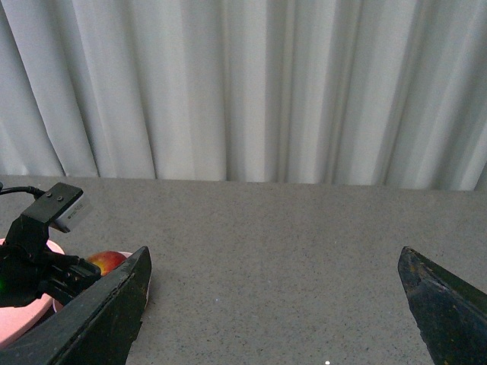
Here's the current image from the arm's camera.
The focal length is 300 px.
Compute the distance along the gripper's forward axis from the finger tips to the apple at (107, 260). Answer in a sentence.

Moving straight along its axis, the tool tip reaches the level of the apple at (107, 260) after 19.6 centimetres.

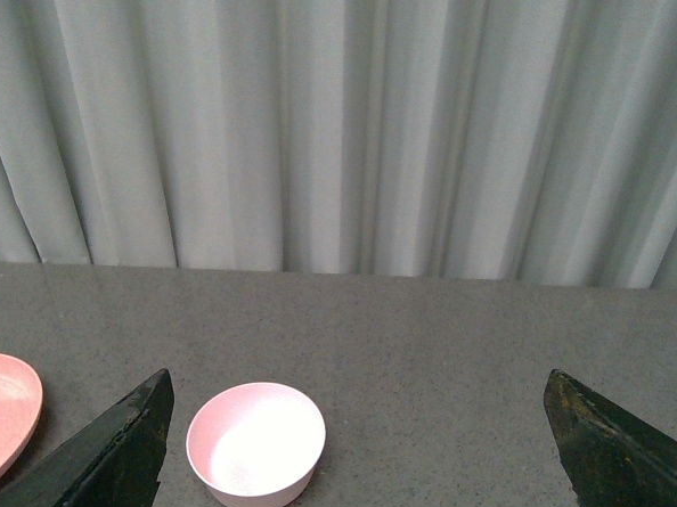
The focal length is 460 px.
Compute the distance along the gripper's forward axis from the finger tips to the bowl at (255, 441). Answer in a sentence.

Moving straight along its axis, the tool tip reaches the level of the bowl at (255, 441) after 22.5 centimetres.

